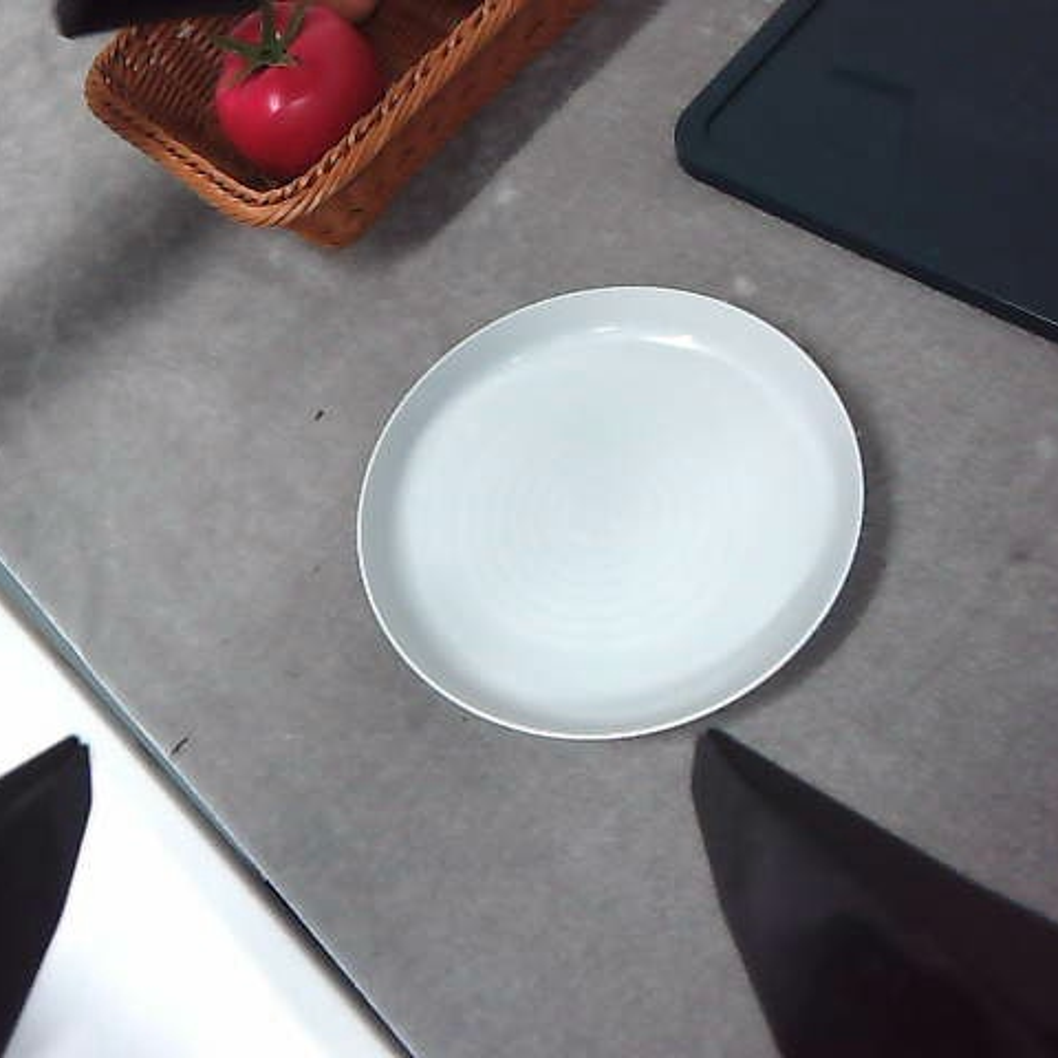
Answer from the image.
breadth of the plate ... 0.185 m
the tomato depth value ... 0.449 m
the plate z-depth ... 0.381 m
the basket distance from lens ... 0.427 m
